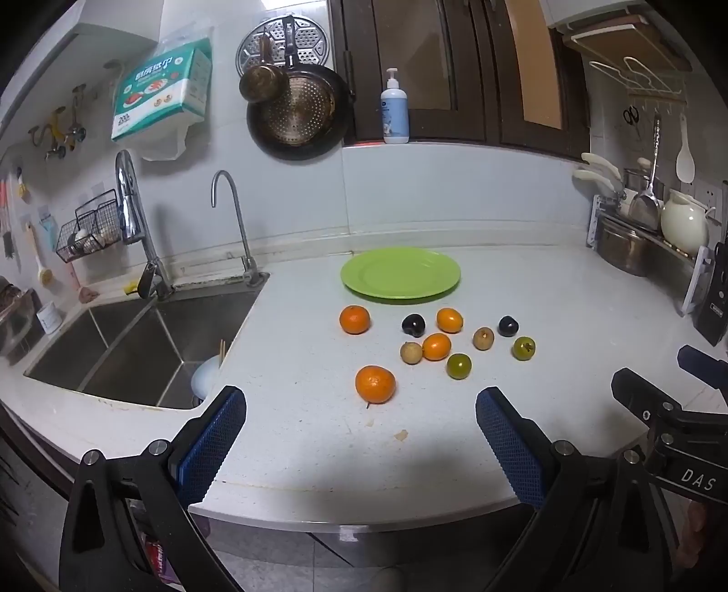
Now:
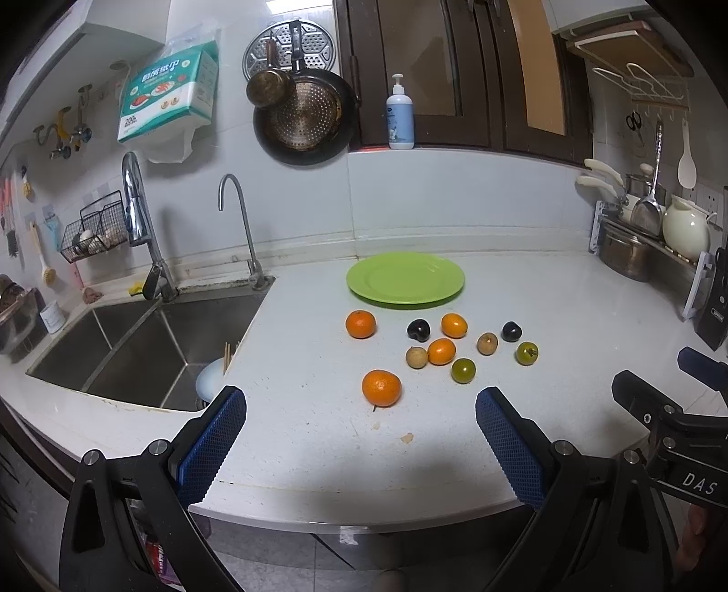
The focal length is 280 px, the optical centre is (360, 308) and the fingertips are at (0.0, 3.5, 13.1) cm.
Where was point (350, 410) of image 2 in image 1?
[343, 407]
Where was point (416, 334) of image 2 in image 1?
[410, 329]
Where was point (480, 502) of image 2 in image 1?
[478, 500]
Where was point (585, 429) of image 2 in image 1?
[584, 425]
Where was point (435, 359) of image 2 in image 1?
[430, 354]
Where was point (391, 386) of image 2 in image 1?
[385, 383]
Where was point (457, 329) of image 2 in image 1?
[453, 324]
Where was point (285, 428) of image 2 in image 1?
[278, 426]
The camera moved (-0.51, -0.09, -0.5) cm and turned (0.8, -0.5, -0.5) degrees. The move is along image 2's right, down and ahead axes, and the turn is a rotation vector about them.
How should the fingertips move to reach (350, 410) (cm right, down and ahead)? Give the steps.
In image 1: (343, 407)
Lens distortion: small
Without the rotation = (343, 407) rotated by (-0.8, 0.5, 0.5) degrees = (344, 411)
Parallax in x = 344 - 350 = -6 px, too small to triangulate
Depth ≈ 27.8 cm
Right of the camera ≈ -1.1 cm
Down from the camera ≈ 10.6 cm
From the fingertips = (right, down, depth) - fingertips = (-1.1, 10.6, 27.8) - (0.0, 3.5, 13.1) = (-1.1, 7.1, 14.7) cm
Would the fingertips close on that exact spot? no
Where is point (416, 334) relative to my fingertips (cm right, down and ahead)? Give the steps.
In image 1: (410, 329)
Lens distortion: small
Without the rotation = (410, 329) rotated by (-0.8, 0.5, 0.5) degrees = (412, 333)
Parallax in x = 412 - 416 = -4 px, too small to triangulate
Depth ≈ 35.9 cm
Right of the camera = (x - centre x) * depth / focal length = (416 - 360) * 35.9 / 280 = 7.2 cm
Down from the camera = (y - centre y) * depth / focal length = (334 - 308) * 35.9 / 280 = 3.3 cm
From the fingertips = (right, down, depth) - fingertips = (7.2, 3.3, 35.9) - (0.0, 3.5, 13.1) = (7.2, -0.2, 22.8) cm
Would the fingertips close on that exact spot? no
